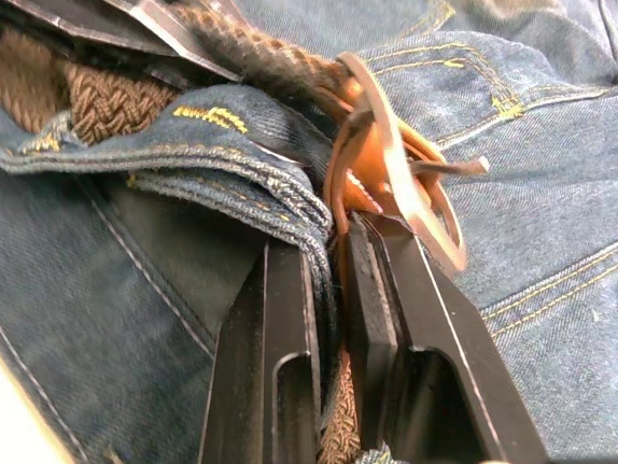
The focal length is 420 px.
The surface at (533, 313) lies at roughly 4.7 inches from the camera.
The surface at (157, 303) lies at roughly 4.0 inches from the camera.
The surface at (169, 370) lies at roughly 3.8 inches from the camera.
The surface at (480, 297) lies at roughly 4.5 inches from the camera.
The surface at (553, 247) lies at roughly 5.1 inches from the camera.
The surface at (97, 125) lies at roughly 3.6 inches from the camera.
